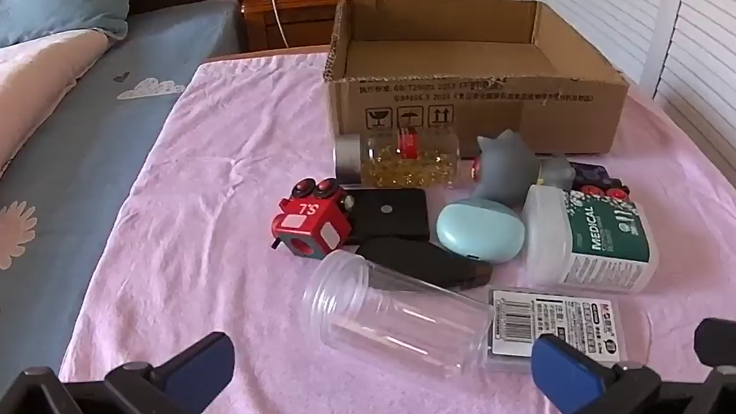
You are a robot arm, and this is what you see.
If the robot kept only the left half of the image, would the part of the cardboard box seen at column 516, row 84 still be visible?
no
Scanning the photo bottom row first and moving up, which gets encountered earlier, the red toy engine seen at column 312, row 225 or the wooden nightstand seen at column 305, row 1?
the red toy engine
